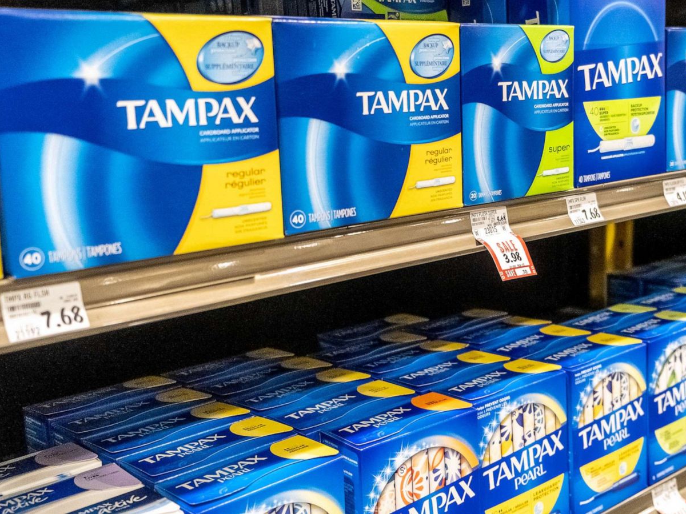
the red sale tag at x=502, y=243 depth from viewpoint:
93.6 centimeters
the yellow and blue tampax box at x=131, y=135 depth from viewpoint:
72.4 centimeters
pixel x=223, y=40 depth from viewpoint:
75.6 centimeters
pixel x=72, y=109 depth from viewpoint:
70.0 centimeters
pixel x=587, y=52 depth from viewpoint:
102.8 centimeters
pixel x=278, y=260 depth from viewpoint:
80.1 centimeters
